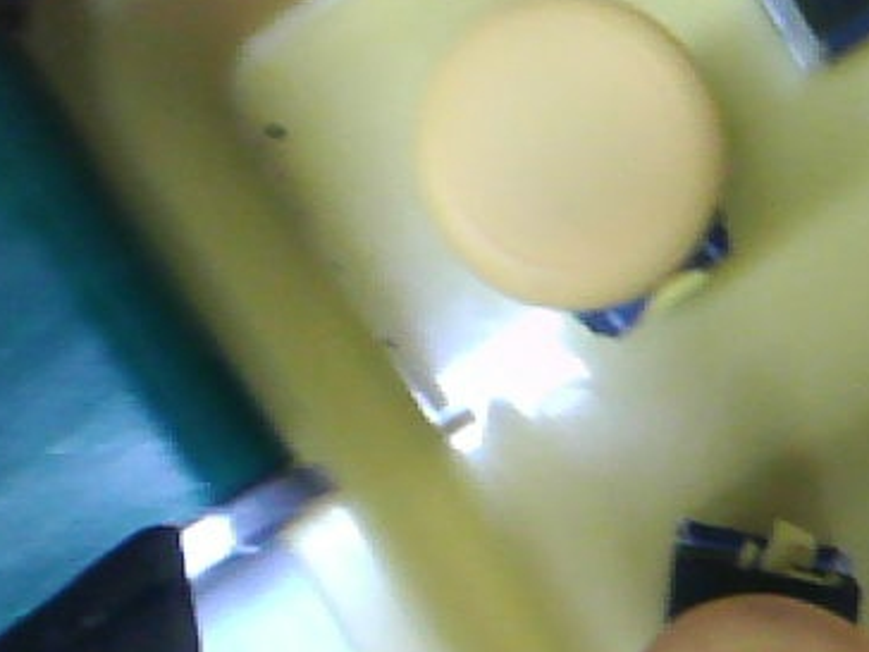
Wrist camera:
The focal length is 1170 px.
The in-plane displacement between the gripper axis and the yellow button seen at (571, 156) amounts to 0.00 m to the left and 0.04 m up.
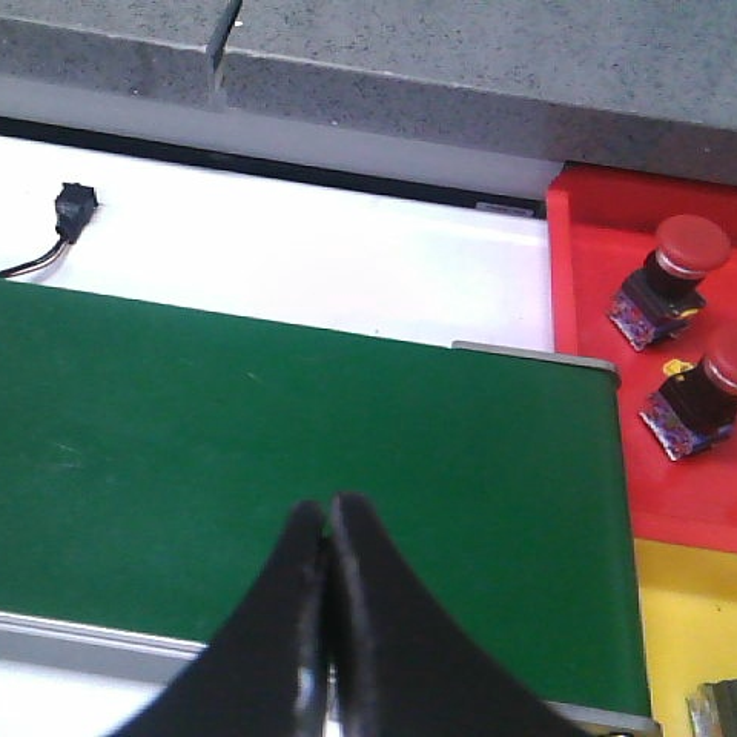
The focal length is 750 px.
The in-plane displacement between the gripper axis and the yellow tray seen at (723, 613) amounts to 0.18 m to the right and 0.17 m down.
